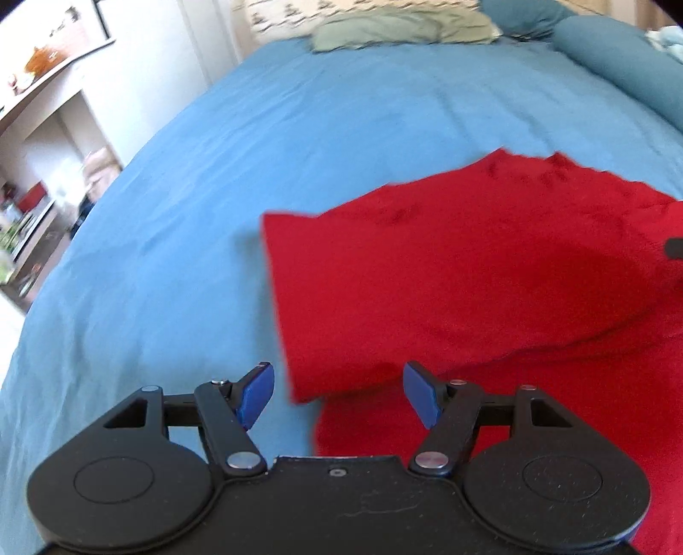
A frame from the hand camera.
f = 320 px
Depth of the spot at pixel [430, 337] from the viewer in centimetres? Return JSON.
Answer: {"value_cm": 17.4}
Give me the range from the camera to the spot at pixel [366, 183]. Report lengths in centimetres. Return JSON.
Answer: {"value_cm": 28.9}
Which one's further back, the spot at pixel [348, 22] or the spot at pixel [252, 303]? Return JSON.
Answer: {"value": "spot at pixel [348, 22]"}
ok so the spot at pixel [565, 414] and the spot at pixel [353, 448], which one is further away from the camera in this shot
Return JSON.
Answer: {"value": "spot at pixel [353, 448]"}
